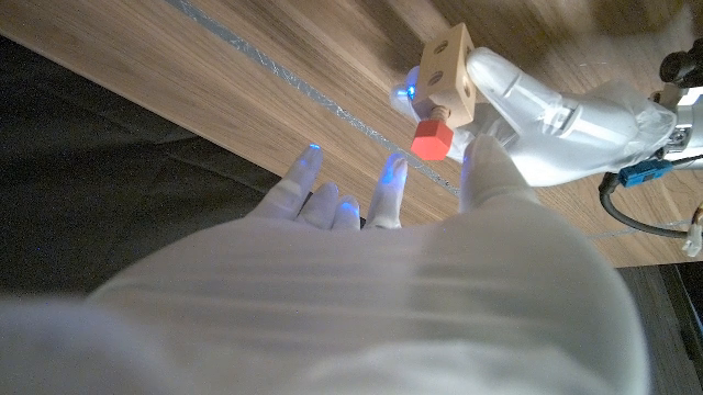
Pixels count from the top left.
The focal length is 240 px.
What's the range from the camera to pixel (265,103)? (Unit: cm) Looks like 39.5 cm.
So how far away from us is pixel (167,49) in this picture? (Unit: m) Close to 0.343 m.
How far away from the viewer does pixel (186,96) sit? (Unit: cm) It's roughly 41.1 cm from the lens.
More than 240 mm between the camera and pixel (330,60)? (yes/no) yes
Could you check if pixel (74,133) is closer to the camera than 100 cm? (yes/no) yes
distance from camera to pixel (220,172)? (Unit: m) I'd say 0.504 m.
